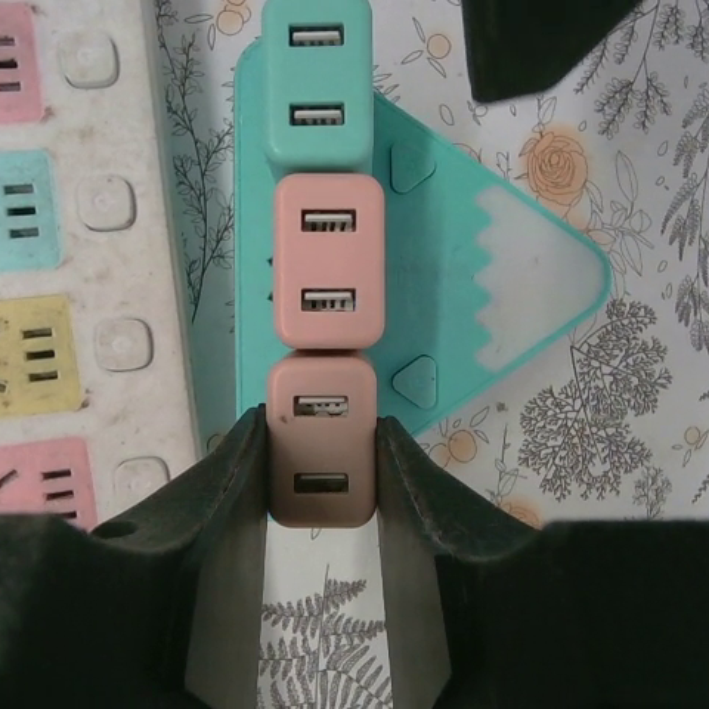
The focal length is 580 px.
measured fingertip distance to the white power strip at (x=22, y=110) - 0.126 m
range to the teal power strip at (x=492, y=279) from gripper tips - 0.070 m
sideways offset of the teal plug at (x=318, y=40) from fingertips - 0.002 m to the left
